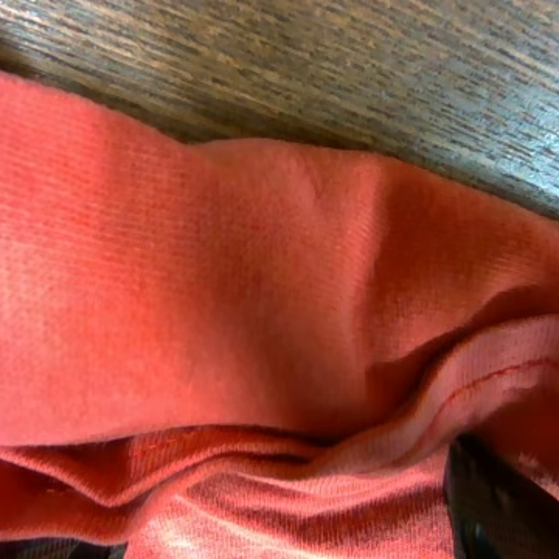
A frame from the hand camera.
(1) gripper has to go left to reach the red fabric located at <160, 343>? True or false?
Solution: True
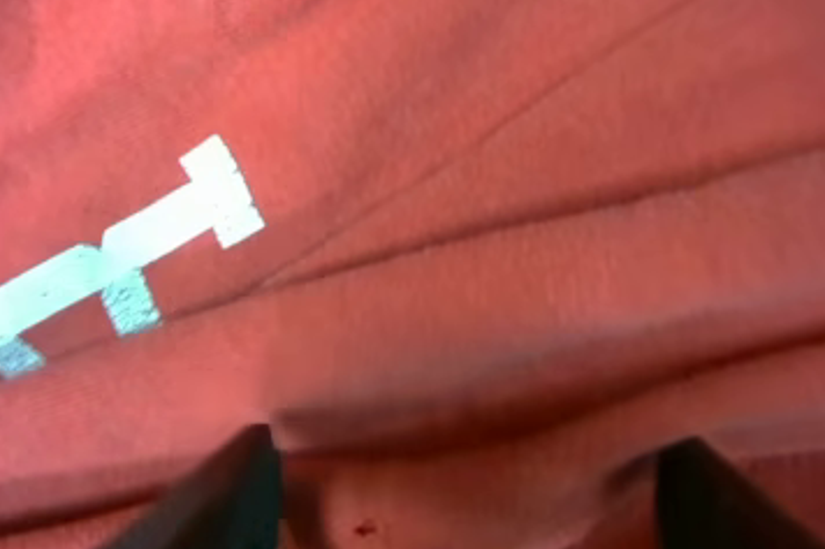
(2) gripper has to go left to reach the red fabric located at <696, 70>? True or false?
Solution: False
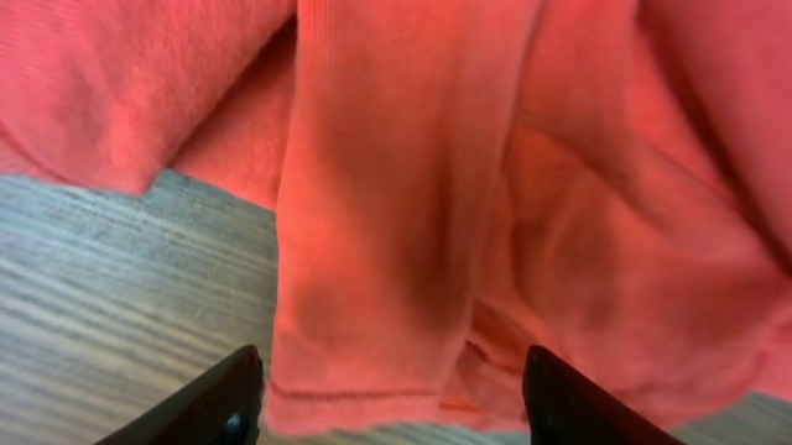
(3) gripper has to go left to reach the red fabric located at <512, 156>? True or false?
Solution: False
